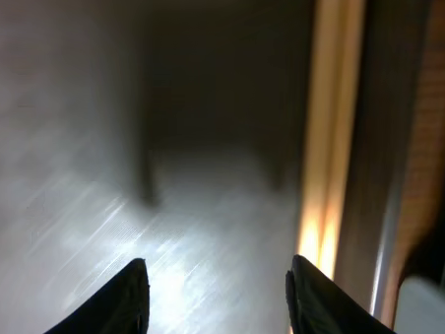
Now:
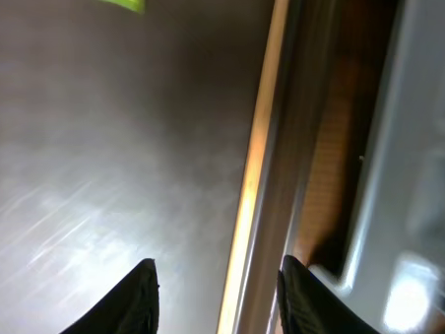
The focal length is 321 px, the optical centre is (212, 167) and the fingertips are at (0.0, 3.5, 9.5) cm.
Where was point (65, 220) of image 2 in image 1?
[94, 259]
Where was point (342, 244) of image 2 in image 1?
out of view
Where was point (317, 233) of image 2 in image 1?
[413, 233]
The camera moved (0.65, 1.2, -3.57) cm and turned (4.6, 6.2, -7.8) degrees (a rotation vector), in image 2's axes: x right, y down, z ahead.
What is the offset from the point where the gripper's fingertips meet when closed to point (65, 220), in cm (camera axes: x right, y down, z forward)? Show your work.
Match in image 1: (94, 259)
Lens distortion: small
With the camera's turn undone = (94, 259) rotated by (-4.6, -6.2, 7.8) degrees = (35, 272)
Shift in y = 272 - 220 = 52 px
Pixels from centre = 272 - 167 = 105 px
Depth = (focal length * move down - pixels from centre * move ahead) / shift = (321 * 1.2 - 105 * (-3.57)) / 52 = (385.2 - (-374.85)) / 52 = 760.05 / 52 = 14.6 cm
Right of the camera = (x - centre x) * depth / focal length = (65 - 212) * 14.6 / 321 = -6.7 cm
Down from the camera = (y - centre y) * depth / focal length = (220 - 167) * 14.6 / 321 = 2.4 cm
From the fingertips = (right, down, depth) - fingertips = (-6.7, 2.4, 14.6) - (0.0, 3.5, 9.5) = (-6.7, -1.1, 5.1) cm
Would the fingertips close on that exact spot? no
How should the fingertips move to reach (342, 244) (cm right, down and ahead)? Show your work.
Match in image 1: out of view, so can't triangulate
Depth ≈ 16.9 cm
Right of the camera = (x - centre x) * depth / focal length = (342 - 212) * 16.9 / 321 = 6.8 cm
Down from the camera = (y - centre y) * depth / focal length = (244 - 167) * 16.9 / 321 = 4.1 cm
From the fingertips = (right, down, depth) - fingertips = (6.8, 4.1, 16.9) - (0.0, 3.5, 9.5) = (6.8, 0.6, 7.4) cm
Would the fingertips close on that exact spot? no
